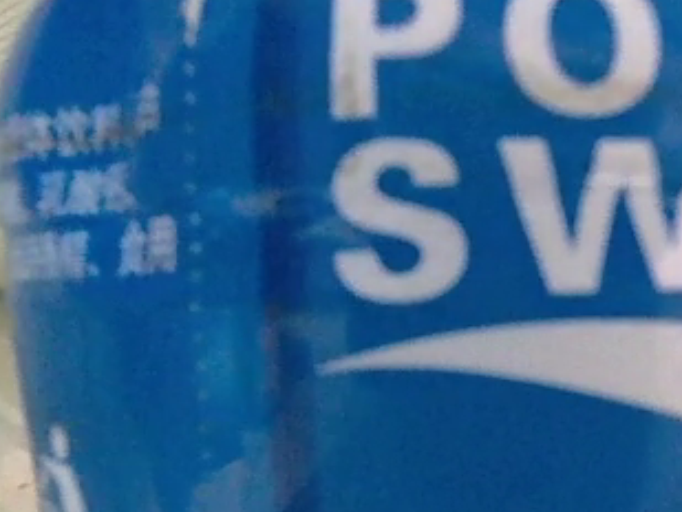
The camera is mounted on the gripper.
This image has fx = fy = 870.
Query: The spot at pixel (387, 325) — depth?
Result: It's roughly 2.1 inches from the lens.
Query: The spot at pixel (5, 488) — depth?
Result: It's roughly 13.1 inches from the lens.
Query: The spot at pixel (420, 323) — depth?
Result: It's roughly 2.1 inches from the lens.
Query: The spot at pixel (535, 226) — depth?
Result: It's roughly 2.1 inches from the lens.
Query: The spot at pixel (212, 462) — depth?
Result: It's roughly 2.2 inches from the lens.
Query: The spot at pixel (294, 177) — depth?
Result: It's roughly 2.2 inches from the lens.
